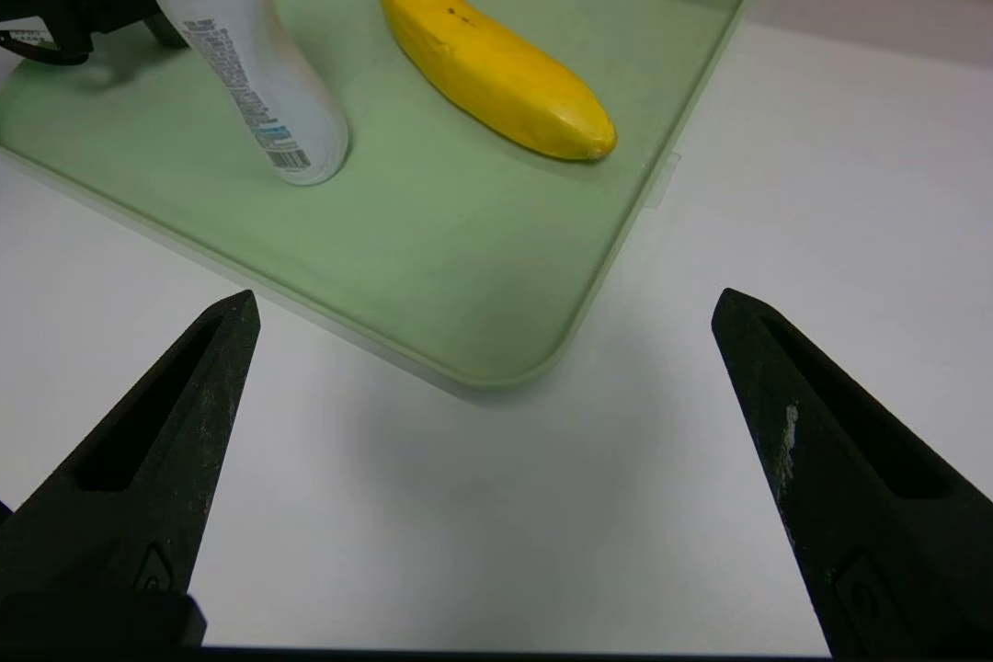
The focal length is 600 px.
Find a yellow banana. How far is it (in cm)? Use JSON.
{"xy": [496, 77], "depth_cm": 25.6}
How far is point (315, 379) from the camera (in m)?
0.260
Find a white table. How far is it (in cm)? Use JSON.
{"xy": [804, 211], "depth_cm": 24.3}
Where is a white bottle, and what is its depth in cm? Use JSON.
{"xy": [267, 87], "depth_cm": 23.9}
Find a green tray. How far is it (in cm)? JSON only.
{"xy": [436, 267], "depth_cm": 26.6}
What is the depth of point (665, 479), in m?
0.216
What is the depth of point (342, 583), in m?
0.227
